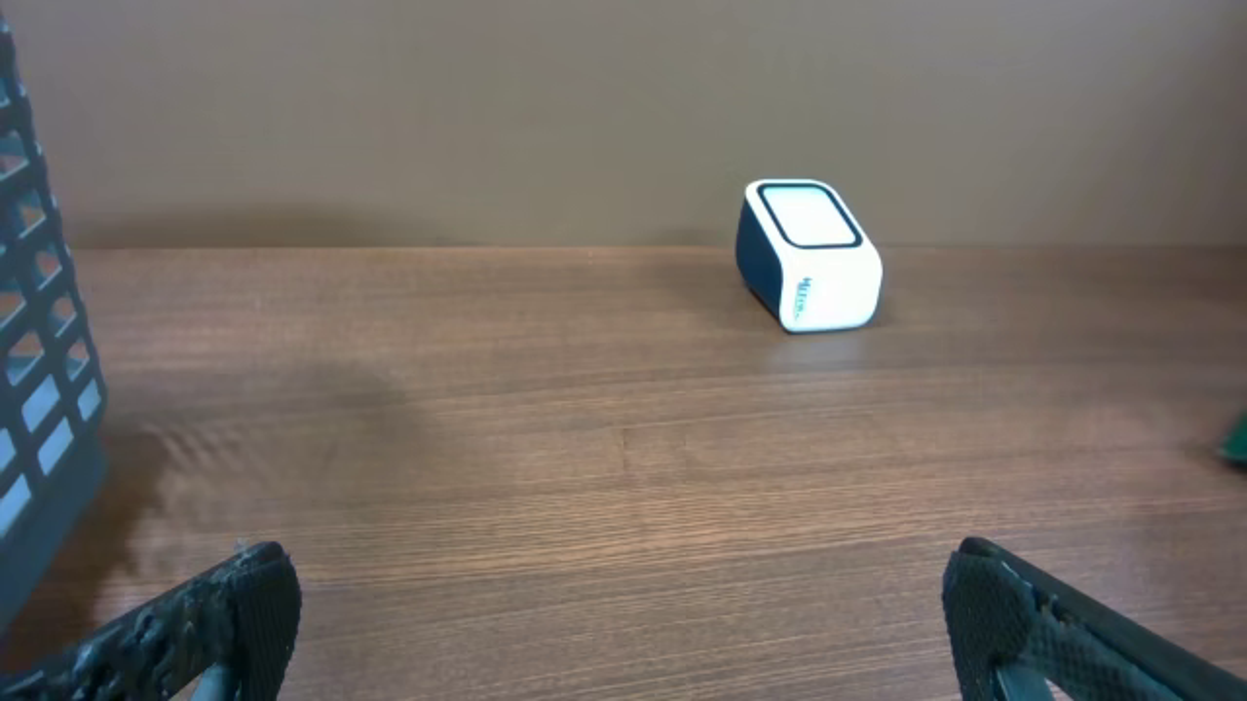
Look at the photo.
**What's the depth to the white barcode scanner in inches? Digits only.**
18.8

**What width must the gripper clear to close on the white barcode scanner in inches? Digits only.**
4.4

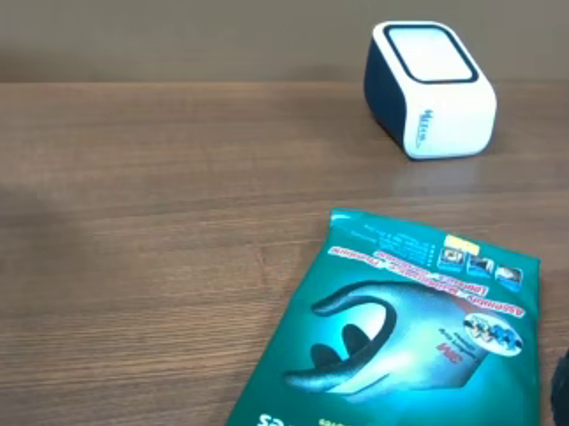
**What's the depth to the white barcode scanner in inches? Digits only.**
18.8

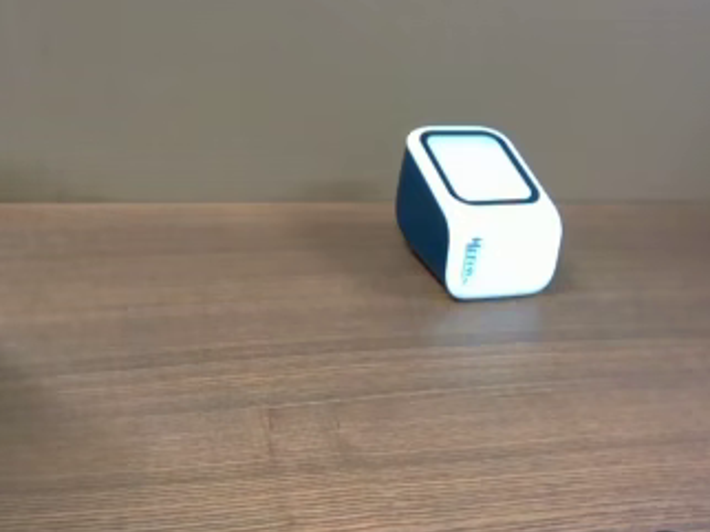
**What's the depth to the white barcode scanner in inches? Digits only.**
18.9

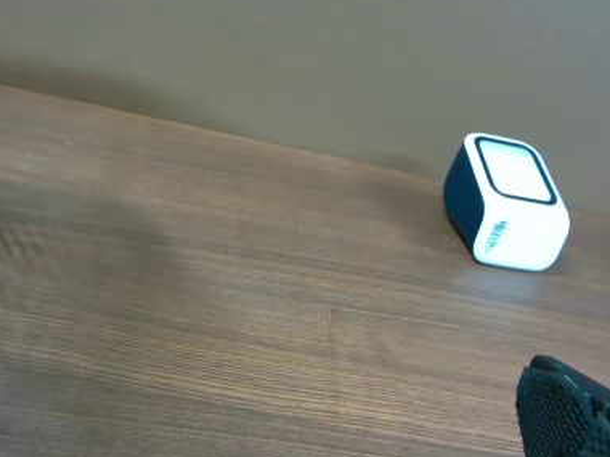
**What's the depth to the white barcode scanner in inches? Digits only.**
18.7

